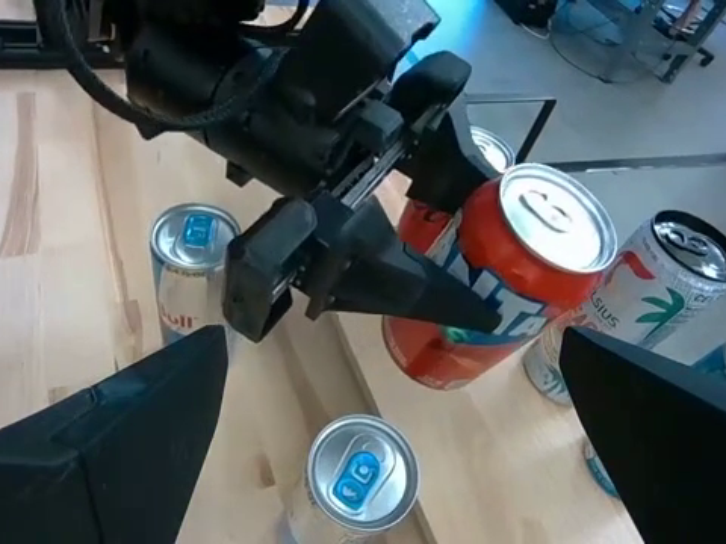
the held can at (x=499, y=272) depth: 0.189 metres
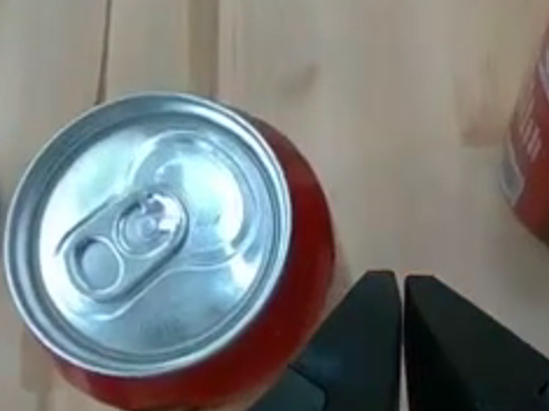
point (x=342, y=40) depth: 0.283 metres
